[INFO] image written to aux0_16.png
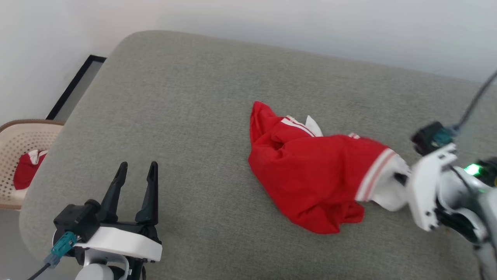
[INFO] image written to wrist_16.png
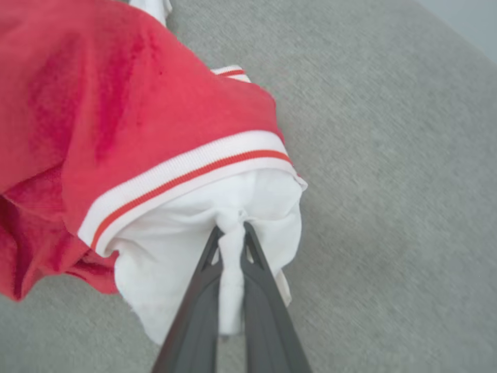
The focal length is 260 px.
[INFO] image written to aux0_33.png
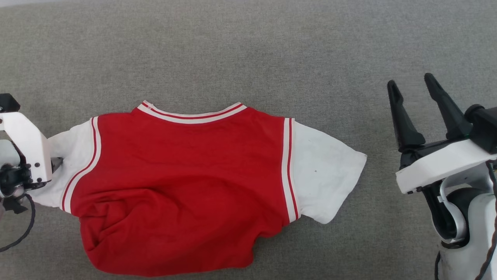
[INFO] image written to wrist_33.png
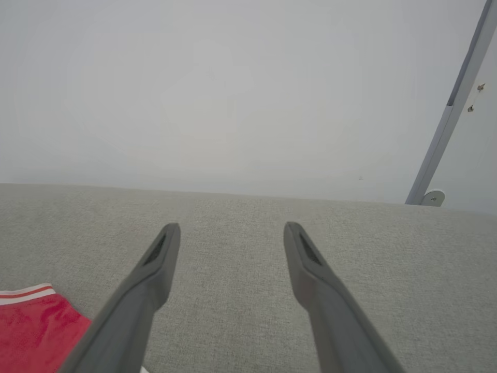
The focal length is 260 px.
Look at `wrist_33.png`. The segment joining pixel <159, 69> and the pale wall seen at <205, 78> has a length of 8cm.
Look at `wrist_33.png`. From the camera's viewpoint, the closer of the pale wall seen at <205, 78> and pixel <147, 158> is the pale wall seen at <205, 78>.
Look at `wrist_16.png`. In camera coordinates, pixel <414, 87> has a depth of 21cm.
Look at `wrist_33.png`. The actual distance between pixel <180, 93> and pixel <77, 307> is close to 37cm.
